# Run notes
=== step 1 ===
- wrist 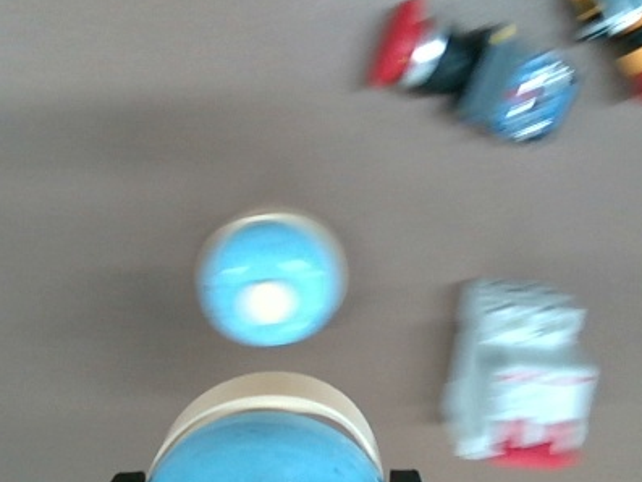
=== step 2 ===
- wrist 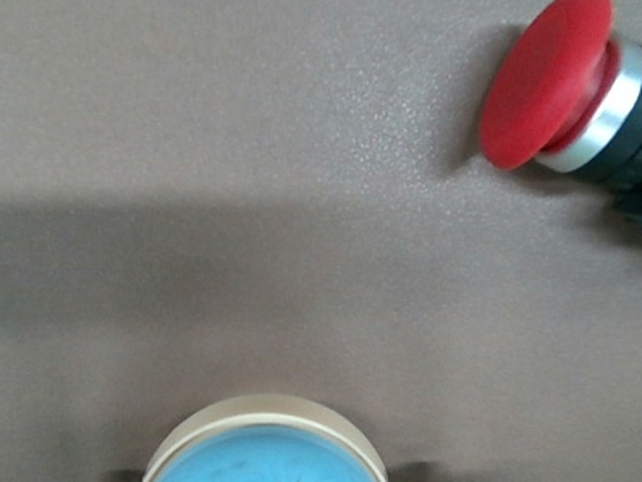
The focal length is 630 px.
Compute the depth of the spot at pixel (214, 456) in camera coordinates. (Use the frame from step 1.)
12cm
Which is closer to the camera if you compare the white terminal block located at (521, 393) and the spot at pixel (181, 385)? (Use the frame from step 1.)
the white terminal block located at (521, 393)
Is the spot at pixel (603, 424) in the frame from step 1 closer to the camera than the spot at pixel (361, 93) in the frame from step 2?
no
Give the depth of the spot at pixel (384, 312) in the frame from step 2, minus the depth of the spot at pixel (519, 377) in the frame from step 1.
-10cm
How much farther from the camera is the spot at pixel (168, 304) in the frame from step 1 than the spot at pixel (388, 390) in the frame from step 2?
16cm
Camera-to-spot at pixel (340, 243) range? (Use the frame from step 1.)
31cm
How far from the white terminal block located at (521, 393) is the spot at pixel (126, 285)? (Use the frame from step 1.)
19cm
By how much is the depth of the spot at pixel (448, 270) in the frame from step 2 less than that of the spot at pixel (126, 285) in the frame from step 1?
16cm
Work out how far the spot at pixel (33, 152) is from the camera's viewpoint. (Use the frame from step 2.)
14cm
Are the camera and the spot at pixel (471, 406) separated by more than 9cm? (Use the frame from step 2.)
yes
